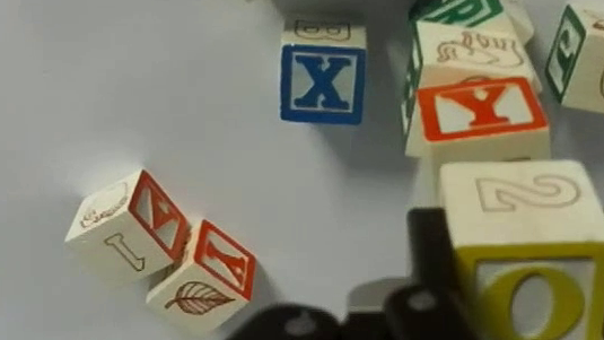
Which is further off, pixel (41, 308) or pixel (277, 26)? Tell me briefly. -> Measured from the camera, the farther of pixel (41, 308) and pixel (277, 26) is pixel (41, 308).
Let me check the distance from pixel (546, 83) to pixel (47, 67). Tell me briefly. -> The 3D distance between pixel (546, 83) and pixel (47, 67) comes to 0.188 m.
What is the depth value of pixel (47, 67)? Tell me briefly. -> In camera coordinates, pixel (47, 67) has a depth of 0.320 m.
